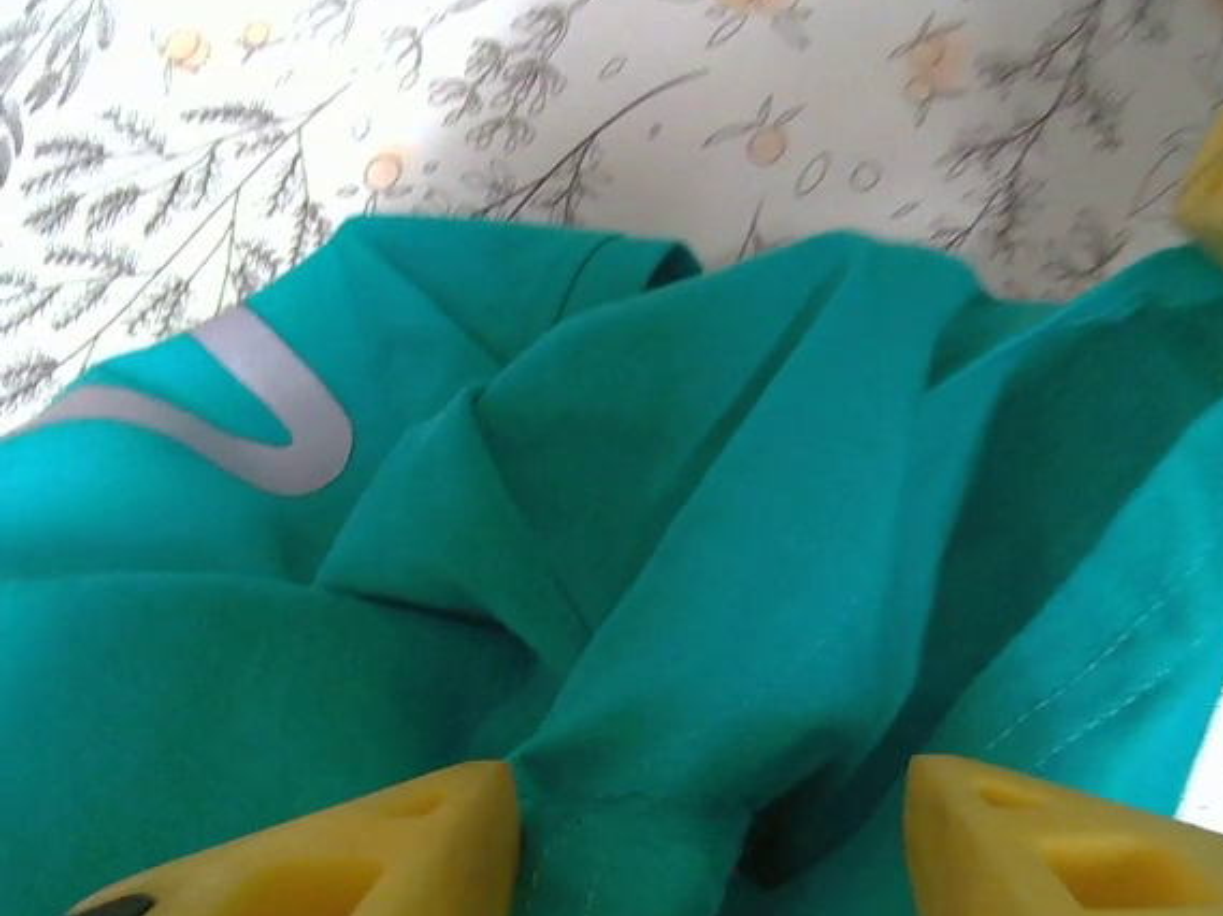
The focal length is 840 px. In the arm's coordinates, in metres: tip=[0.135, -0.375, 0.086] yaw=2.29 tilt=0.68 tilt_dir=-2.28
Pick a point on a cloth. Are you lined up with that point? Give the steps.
Cloth: pixel (680, 540)
Where the gripper would land if it went straight down: (715, 790)
Gap right in the picture ≈ -0.005 m
Gap up in the picture ≈ 0.029 m
Picture right, in the arm's axes = (cos(yaw), sin(yaw)) = (cos(2.29), sin(2.29)) = (-0.659, 0.752)
Picture up, in the arm's axes = (-sin(yaw), cos(yaw)) = (-0.752, -0.659)
Move = gap right × picture right + gap up × picture up = -0.005 × (-0.659, 0.752) + 0.029 × (-0.752, -0.659) = (-0.019, -0.023) m
New position = tip + move = (0.135, -0.375) + (-0.019, -0.023) = (0.116, -0.398) m
Length of the move = √((-0.019)² + (-0.023)²) = 0.030 m
Lined up (within 0.02 m)? 0.030 ≥ 0.02, so no
